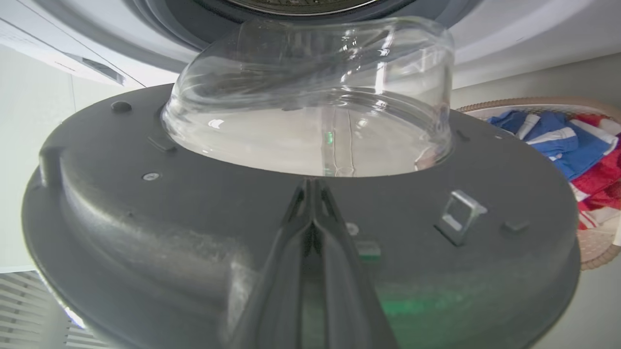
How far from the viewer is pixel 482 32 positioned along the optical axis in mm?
273

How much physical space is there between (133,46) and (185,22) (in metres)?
0.08

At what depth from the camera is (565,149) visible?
0.34 metres

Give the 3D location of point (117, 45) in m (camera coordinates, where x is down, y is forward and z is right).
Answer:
(-0.143, 0.261, -0.213)

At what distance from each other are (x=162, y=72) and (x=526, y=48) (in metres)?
0.50

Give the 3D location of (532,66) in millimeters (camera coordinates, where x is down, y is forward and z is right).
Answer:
(-165, 355, 347)

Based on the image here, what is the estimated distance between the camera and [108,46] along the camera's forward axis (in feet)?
0.85

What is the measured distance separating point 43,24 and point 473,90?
2.164ft

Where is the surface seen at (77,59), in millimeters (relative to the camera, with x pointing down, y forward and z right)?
(-136, 275, -276)

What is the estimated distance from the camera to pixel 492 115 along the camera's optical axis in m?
0.40

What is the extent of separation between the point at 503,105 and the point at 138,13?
19.69 inches

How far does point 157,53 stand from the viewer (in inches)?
12.01

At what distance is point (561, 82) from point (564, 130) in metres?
0.09

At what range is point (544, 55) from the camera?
313mm

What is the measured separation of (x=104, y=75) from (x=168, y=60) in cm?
9.4

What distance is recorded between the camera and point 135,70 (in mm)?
331

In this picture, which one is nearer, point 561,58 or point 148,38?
point 148,38

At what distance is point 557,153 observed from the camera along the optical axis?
1.134 feet

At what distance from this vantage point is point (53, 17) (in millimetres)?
187
